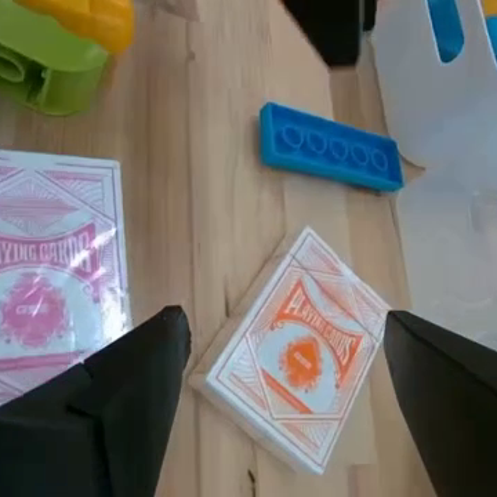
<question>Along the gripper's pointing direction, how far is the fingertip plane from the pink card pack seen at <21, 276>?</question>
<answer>4.1 cm</answer>
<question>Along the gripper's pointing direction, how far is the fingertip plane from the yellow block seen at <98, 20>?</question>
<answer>10.8 cm</answer>
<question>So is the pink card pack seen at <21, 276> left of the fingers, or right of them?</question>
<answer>Left</answer>
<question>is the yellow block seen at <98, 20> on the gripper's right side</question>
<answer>Nope</answer>
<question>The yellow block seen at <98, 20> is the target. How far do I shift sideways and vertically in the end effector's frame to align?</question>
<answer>Left 7.0 cm and up 8.0 cm</answer>
